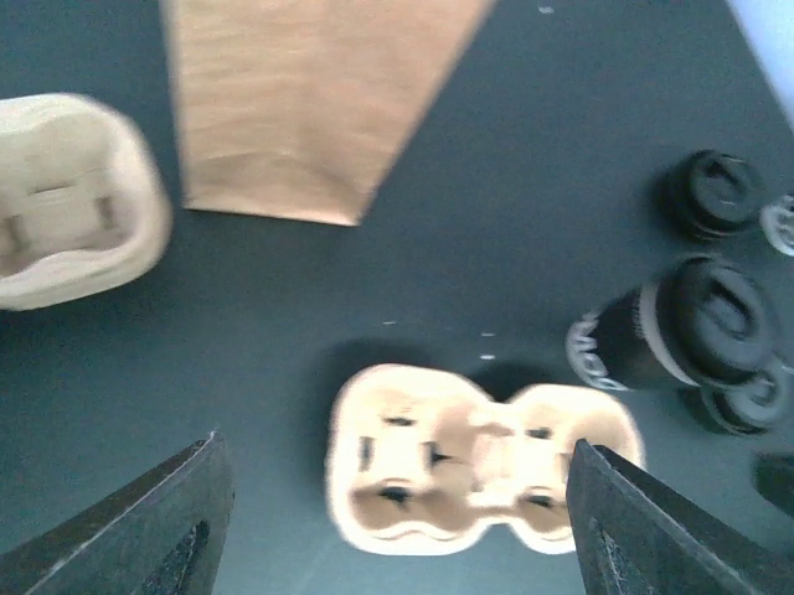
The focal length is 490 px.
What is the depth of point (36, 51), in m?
0.33
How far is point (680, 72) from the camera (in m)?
0.54
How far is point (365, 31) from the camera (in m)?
0.20
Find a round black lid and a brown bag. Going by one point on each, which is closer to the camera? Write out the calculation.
Round black lid: at (723, 316), depth: about 28.9 cm
Brown bag: at (304, 96), depth: about 24.0 cm
Comparison: 24.0 < 28.9
Closer to the camera: brown bag
